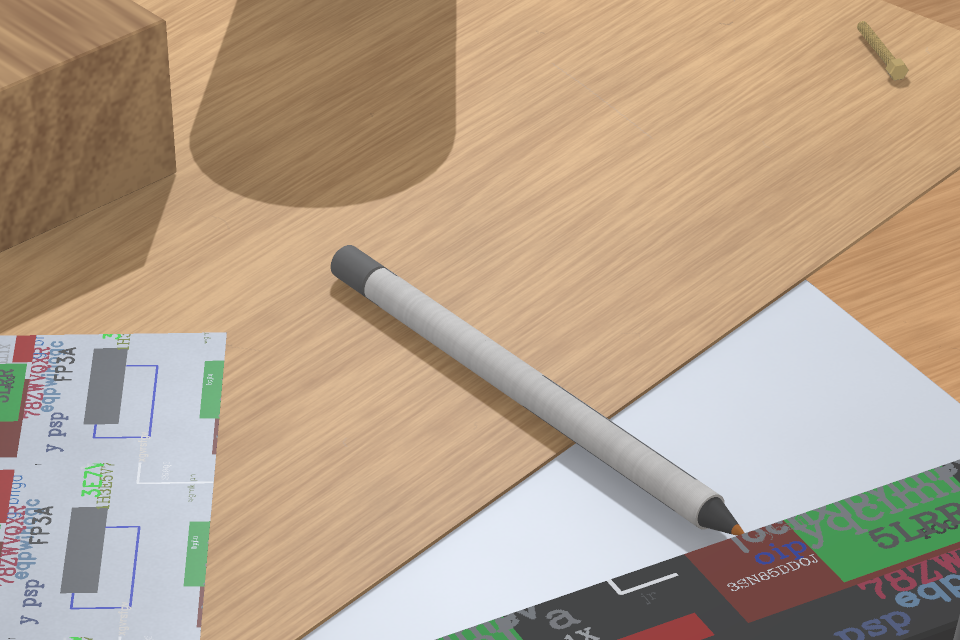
Q1. Of the two, the bolt at (887, 57) and the pen at (535, 392), which is closest to the camera? Answer in a sentence.
A1. The pen is nearer.

Q2. Need to know if point (921, 366) is further from the camera than point (677, 415). (yes/no)
A2. Yes

Q3. Estimate the true distance between the pen at (535, 392) and the bolt at (887, 57). Tell me briefly.
A3. Roughly 17.7cm.

